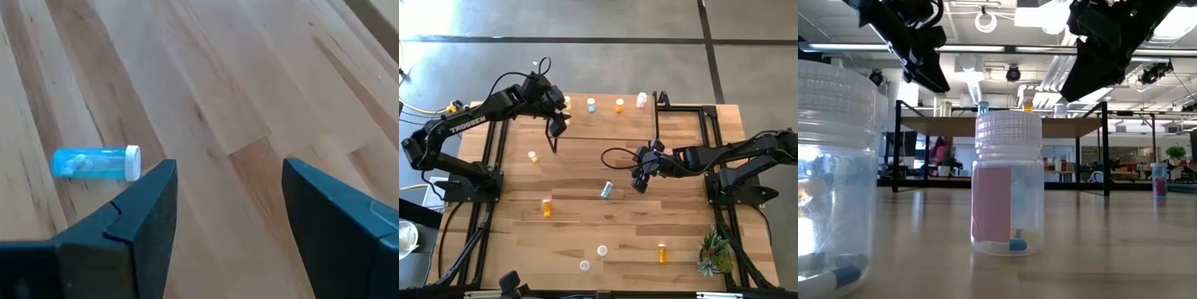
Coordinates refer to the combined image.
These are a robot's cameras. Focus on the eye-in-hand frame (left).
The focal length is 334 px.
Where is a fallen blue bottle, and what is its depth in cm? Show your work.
Position in the image: (97, 162)
Edge pixels: (50, 163), (140, 163)
Span in the image = 140 - 50 = 90 px
Actual span ≈ 6.7 cm
Distance = focal length × actual span / span in the image = 334 × 6.7 / 90 = 24.9 cm
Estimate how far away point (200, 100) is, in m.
0.294
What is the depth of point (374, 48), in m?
0.327
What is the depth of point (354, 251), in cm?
6.6
